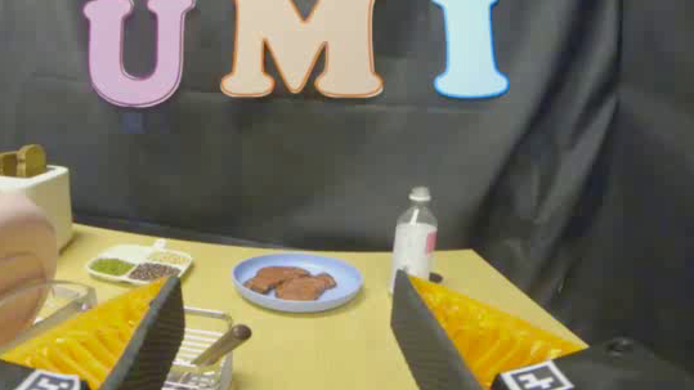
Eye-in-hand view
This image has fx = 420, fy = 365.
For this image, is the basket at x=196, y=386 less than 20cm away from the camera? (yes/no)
no
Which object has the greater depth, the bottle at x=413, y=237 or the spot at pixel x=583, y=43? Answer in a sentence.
The spot at pixel x=583, y=43, it's more distant.
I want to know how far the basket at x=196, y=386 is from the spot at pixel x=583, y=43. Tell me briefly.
About 106.4cm apart.
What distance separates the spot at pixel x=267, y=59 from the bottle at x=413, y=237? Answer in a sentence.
My estimate is 56.4cm.
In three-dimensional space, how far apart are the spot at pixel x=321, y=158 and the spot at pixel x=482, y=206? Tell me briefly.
Around 37.8cm, point to point.
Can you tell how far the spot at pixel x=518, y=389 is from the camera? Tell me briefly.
Around 7.7cm.
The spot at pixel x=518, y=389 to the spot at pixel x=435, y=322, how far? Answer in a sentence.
I get 4.4cm.
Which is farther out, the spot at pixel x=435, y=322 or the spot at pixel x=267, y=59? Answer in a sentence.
My answer is the spot at pixel x=267, y=59.
